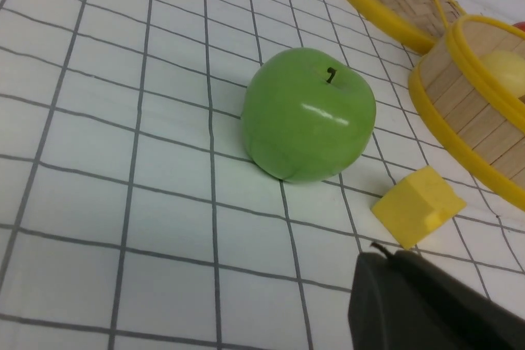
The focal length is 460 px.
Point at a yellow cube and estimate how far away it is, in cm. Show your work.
Pixel: (419, 205)
Opposite edges: (389, 231), (446, 182)
Apparent size = sqrt((446 - 389)**2 + (231 - 182)**2) = 75 px
Physical size ~ 4.7 cm
Distance = focal length * physical size / apparent size = 460 * 4.7 / 75 = 28.8 cm
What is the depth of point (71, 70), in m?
0.277
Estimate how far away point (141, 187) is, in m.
0.241
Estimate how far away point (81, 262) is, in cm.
20.1
